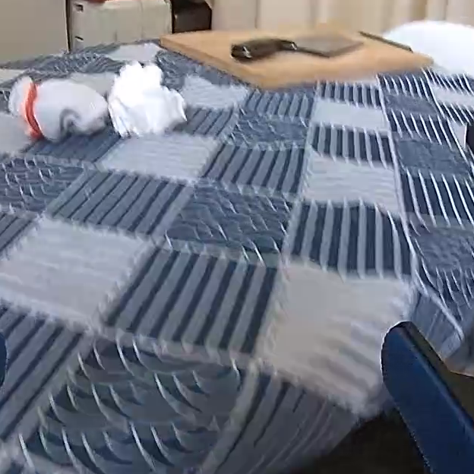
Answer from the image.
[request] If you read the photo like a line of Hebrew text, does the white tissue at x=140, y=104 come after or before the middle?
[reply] After.
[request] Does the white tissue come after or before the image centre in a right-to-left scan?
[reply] After.
